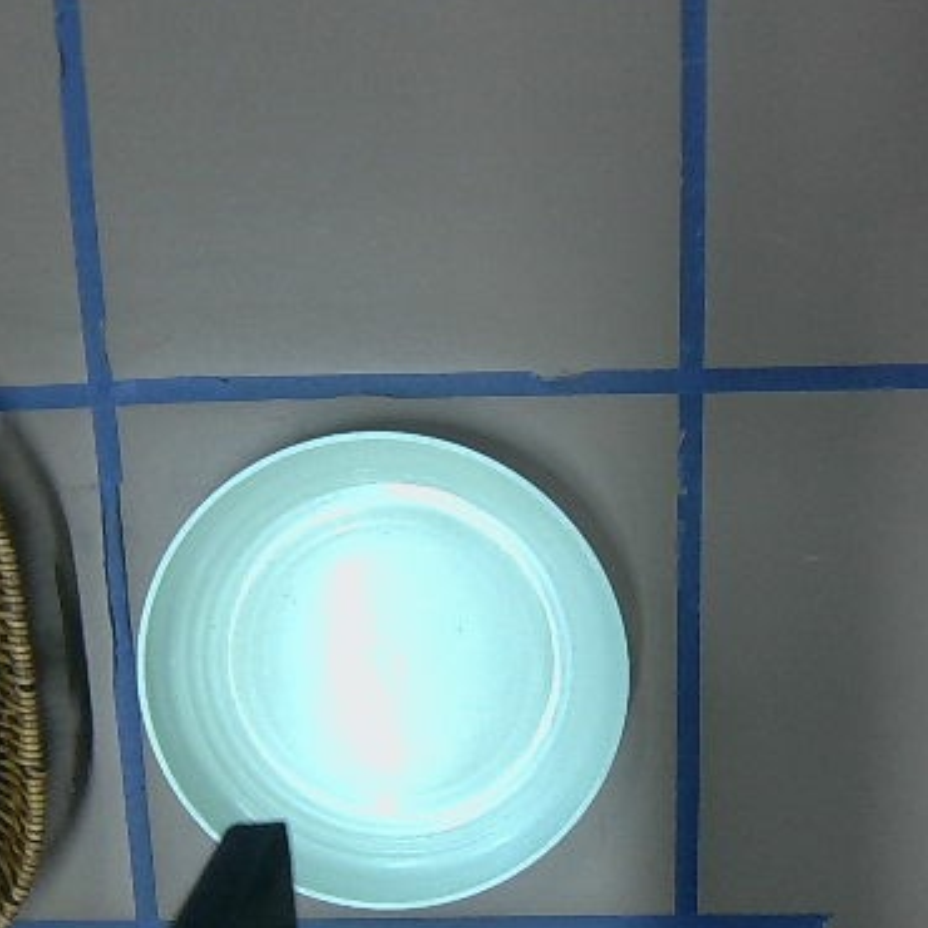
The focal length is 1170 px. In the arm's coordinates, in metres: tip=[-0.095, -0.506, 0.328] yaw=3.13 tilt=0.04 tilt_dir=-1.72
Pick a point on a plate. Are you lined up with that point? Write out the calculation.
Plate: pixel (382, 663)
Where the gripper would land: (599, 533)
Gap right in the image ~ -0.090 m
Gap up in the image ~ -0.052 m
Image right, in the arm's axes = (cos(yaw), sin(yaw)) = (cos(3.13), sin(3.13)) = (-1.000, 0.012)
Image up, in the arm's axes = (-sin(yaw), cos(yaw)) = (-0.012, -1.000)
Move = gap right * image right + gap up * image up = -0.090 * (-1.000, 0.012) + (-0.052) * (-0.012, -1.000) = (0.091, 0.051) m
Target = tip + move = (-0.095, -0.506) + (0.091, 0.051) = (-0.004, -0.455) m
Length of the move = sqrt(0.091**2 + 0.051**2) = 0.104 m
Lined up (within 0.02 m)? 0.104 >= 0.02, so no
